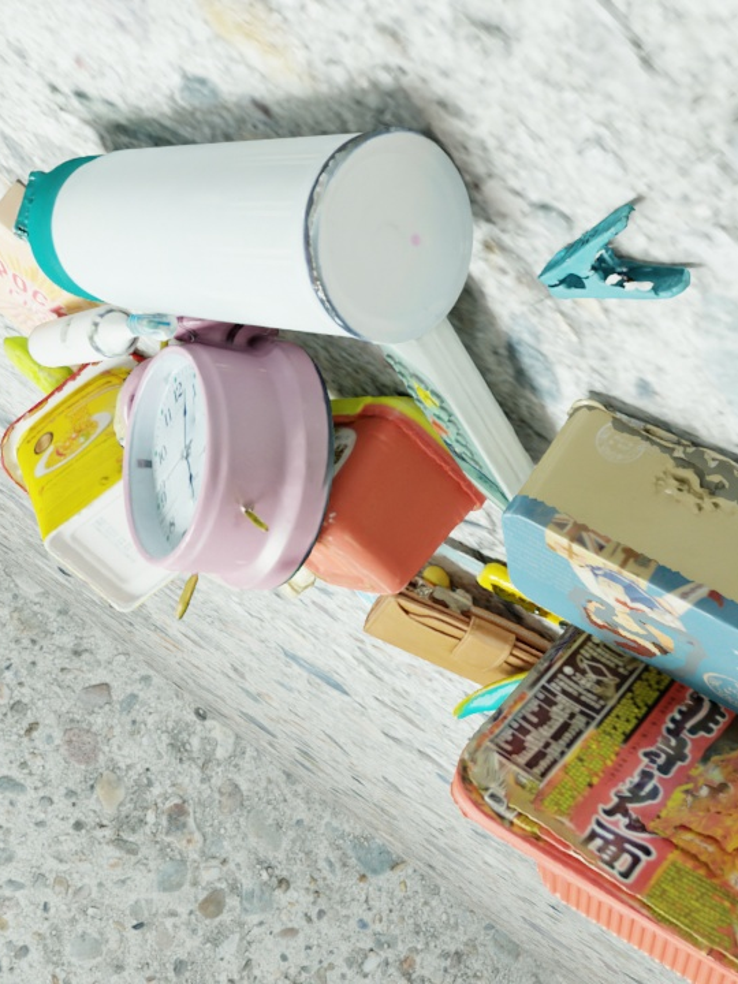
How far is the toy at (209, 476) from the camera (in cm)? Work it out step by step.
Edge pixels: (228, 348), (228, 586)
True span parallel to the image plane ≈ 13.1 cm
Span in pixels = 586 − 348 = 238 px
Focal length ≈ 1250 px
Depth = focal length × true span / span in pixels = 1250 × 13.1 / 238 = 68.8 cm
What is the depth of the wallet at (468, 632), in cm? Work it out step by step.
Edge pixels: (376, 599), (530, 669)
True span parallel to the image plane ≈ 10.6 cm
Span in pixels = √((530 − 376)² + (669 − 599)²) = 169 px
Depth = focal length × true span / span in pixels = 1250 × 10.6 / 169 = 78.4 cm
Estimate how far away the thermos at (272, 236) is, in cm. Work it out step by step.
Edge pixels: (14, 230), (472, 230)
True span parallel to the image plane ≈ 17.3 cm
Span in pixels = 472 − 14 = 458 px
Depth = focal length × true span / span in pixels = 1250 × 17.3 / 458 = 47.2 cm
